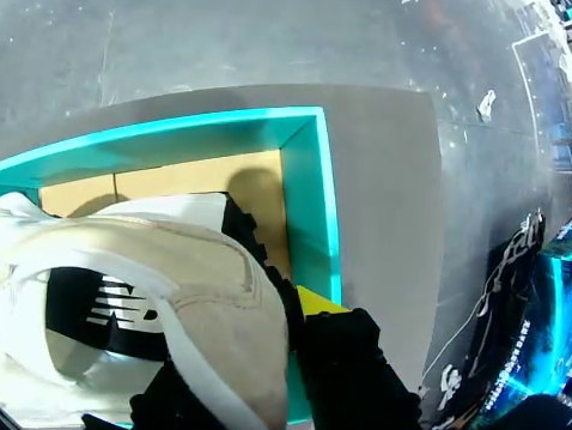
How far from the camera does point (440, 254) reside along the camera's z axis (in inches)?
15.37

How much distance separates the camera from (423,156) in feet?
1.188

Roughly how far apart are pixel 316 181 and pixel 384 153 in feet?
0.672

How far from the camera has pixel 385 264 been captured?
0.365m

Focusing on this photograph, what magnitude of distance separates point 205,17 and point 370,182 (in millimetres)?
1246

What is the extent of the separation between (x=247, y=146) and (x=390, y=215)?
23.5 centimetres

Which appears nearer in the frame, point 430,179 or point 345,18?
point 430,179

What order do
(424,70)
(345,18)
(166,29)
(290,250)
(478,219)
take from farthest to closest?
1. (478,219)
2. (424,70)
3. (345,18)
4. (166,29)
5. (290,250)

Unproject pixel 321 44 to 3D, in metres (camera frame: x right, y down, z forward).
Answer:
(0.195, -0.882, 1.102)

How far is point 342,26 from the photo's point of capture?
1.118m

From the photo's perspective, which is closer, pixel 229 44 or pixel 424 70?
pixel 229 44

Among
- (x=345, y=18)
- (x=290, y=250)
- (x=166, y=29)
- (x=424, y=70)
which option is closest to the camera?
(x=290, y=250)

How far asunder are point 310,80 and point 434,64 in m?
0.991

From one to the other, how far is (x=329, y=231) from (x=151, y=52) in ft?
4.196

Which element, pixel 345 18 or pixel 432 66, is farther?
pixel 432 66

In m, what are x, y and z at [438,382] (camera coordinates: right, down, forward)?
(1.406, 1.563, 1.633)

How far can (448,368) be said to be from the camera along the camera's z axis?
1.615 m

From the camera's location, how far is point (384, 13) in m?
1.170

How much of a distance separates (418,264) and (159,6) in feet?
5.133

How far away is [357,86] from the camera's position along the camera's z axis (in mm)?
324

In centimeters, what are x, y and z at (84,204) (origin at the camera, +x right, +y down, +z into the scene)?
(-26.0, -0.9, 25.2)

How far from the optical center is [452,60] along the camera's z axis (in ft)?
4.354

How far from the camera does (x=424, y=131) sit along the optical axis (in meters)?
0.358
